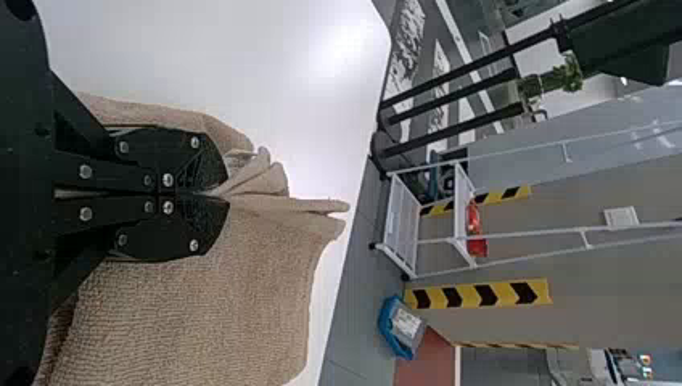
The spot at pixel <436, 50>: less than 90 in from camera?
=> No
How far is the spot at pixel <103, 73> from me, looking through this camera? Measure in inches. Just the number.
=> 10
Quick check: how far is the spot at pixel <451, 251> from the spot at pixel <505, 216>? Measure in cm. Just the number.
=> 39
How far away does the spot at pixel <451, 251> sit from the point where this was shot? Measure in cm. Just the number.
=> 210
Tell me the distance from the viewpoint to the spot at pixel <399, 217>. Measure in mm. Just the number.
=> 2170
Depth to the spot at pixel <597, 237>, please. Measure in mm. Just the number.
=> 1702
